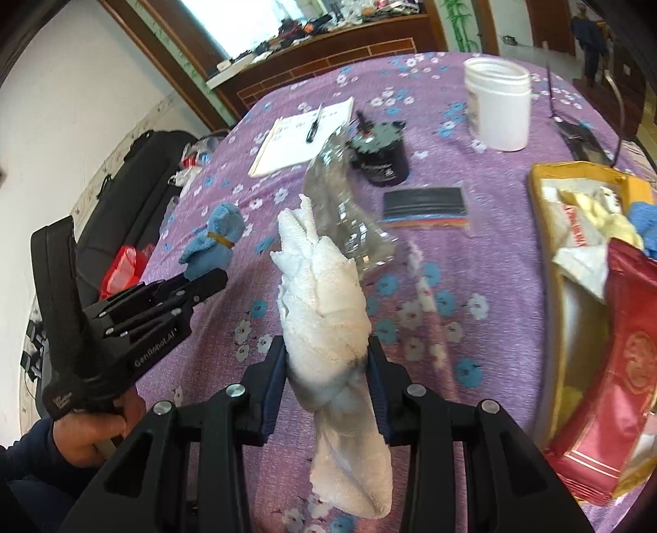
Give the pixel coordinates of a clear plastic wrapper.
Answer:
(344, 213)

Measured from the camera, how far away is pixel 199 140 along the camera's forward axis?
1.163 metres

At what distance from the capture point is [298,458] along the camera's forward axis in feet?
0.562

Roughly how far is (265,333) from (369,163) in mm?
210

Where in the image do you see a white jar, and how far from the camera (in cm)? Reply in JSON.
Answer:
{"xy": [497, 109], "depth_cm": 18.3}

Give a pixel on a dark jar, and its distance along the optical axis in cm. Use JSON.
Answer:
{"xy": [381, 158], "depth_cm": 23.9}

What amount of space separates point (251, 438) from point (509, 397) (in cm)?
17.6

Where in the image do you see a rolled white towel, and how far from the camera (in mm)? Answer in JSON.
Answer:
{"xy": [325, 312], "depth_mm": 111}

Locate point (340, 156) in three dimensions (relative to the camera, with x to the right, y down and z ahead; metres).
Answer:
(0.015, -0.122, 0.234)

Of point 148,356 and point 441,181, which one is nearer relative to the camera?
point 148,356

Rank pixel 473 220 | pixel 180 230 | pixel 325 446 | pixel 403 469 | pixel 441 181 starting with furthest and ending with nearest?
pixel 180 230, pixel 441 181, pixel 473 220, pixel 403 469, pixel 325 446

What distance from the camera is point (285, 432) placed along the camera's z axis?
18.8cm

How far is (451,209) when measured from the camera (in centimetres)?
20.4

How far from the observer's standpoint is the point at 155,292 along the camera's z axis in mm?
178

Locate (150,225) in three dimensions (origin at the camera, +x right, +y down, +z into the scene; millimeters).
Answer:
(-893, -267, 1044)

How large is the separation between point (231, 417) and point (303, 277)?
73 millimetres

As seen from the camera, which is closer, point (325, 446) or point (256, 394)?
point (256, 394)

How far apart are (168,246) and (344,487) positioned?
48.3 centimetres

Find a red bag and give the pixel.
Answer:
(615, 369)

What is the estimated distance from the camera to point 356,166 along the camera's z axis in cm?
28.4

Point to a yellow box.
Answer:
(574, 213)

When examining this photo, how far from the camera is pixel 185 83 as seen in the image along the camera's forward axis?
3.559ft

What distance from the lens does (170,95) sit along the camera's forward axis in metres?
1.196
